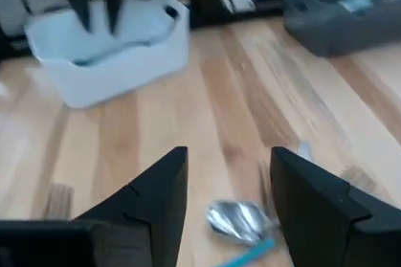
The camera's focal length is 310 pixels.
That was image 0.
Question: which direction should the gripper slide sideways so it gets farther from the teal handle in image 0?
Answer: Left.

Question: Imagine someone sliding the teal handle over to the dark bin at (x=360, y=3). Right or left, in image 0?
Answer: Right.

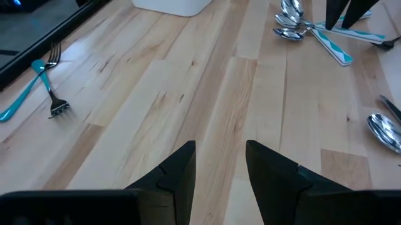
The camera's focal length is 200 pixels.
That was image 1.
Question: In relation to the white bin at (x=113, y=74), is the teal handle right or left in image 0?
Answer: Right.

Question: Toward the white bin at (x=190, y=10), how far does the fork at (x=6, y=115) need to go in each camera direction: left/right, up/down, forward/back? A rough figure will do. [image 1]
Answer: Right: 265 mm, up: 223 mm, forward: 130 mm.

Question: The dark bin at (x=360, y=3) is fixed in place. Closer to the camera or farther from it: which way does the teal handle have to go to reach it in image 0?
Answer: Farther.

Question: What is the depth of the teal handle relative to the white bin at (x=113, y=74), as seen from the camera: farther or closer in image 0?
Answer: Closer.

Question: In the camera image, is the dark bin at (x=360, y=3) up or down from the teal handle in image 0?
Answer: Up.

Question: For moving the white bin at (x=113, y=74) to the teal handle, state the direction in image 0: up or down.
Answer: Down.

